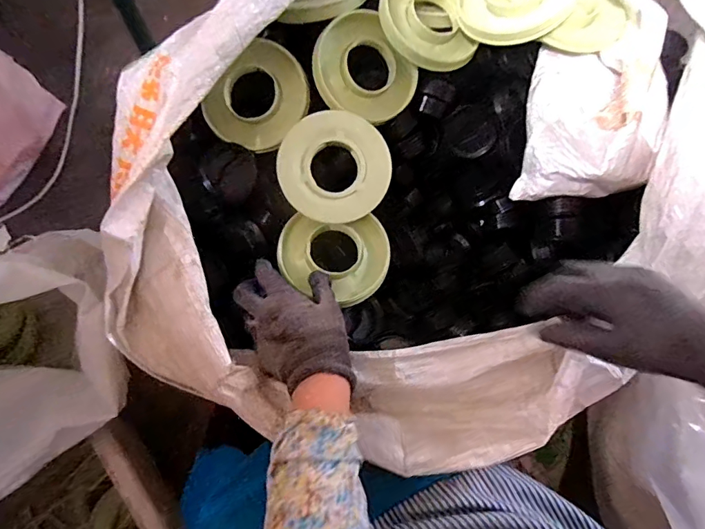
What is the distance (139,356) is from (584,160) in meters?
0.526

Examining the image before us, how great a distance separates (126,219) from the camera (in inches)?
17.12

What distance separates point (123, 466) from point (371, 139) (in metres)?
0.496

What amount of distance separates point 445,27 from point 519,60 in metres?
0.100

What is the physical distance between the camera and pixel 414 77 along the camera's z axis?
0.566m

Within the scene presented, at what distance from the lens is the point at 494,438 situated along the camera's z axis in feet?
1.545

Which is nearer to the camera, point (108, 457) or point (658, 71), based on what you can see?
point (658, 71)

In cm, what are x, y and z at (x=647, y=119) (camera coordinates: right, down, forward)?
(33.2, -16.3, 51.0)

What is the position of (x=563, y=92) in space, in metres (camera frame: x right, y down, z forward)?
(0.253, -0.206, 0.542)

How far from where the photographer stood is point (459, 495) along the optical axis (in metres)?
0.445

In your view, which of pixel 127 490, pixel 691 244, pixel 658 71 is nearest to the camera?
pixel 691 244

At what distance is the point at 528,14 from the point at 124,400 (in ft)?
2.134

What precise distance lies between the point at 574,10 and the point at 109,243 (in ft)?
1.846

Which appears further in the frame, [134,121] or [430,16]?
[430,16]

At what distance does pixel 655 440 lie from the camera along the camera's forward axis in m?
0.497

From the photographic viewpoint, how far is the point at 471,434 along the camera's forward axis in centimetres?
48.2

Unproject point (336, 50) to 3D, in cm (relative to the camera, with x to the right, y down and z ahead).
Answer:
(-1.9, -25.3, 53.9)

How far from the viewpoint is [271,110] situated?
0.549 meters

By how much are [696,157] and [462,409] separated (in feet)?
1.148

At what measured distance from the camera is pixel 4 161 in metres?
0.963

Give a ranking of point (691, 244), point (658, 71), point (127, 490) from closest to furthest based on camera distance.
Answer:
point (691, 244), point (658, 71), point (127, 490)

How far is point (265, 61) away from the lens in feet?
1.760

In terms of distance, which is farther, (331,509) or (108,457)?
(108,457)
